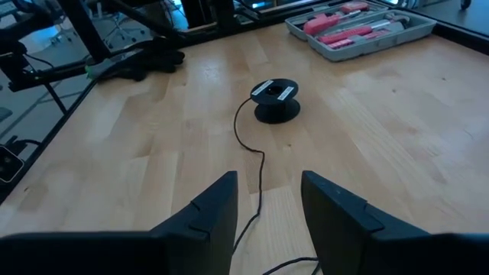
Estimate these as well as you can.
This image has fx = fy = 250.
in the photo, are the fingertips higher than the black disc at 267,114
No.
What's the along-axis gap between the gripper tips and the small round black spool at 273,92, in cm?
About 25.6 cm.
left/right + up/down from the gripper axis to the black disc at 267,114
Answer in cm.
1.9 cm to the right, then 3.8 cm down.
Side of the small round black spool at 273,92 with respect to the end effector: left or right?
Right.
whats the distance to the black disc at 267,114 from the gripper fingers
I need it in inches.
About 10.0 in.
